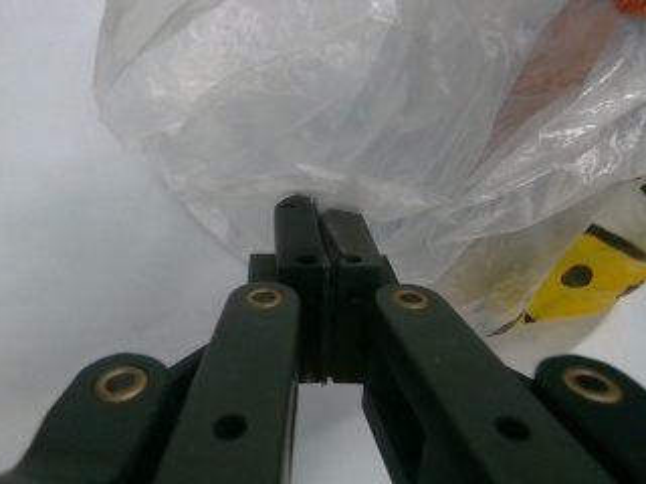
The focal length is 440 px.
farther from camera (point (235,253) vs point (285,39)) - point (235,253)
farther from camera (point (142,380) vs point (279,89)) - point (279,89)
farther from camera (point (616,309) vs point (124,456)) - point (616,309)
